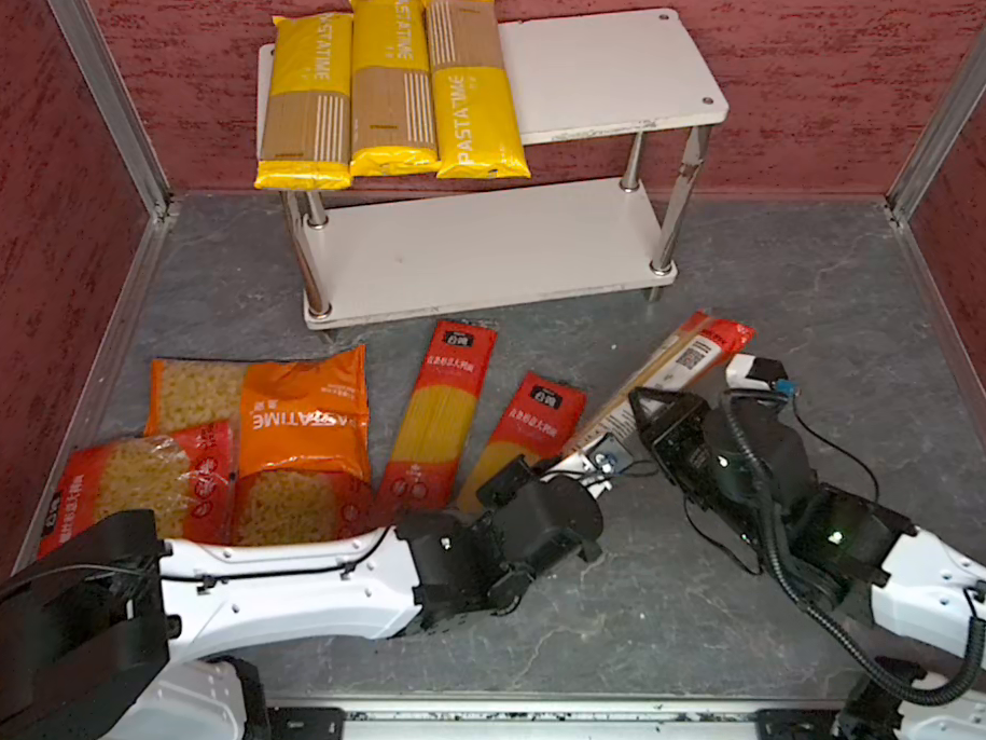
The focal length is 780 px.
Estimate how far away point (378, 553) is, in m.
0.55
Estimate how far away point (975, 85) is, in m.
1.08
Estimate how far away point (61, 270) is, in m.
1.01
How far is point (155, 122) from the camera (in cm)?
116.5
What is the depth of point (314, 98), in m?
0.80
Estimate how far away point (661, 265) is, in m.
1.05
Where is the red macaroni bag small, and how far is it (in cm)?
(182, 478), 86.5 cm
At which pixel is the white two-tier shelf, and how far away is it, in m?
(637, 73), 0.871 m
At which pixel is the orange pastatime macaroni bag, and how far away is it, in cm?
(309, 405), 93.1 cm
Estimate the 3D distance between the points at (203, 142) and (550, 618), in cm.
83.1
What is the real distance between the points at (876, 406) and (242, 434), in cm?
79.2
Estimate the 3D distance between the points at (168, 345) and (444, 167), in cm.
53.9
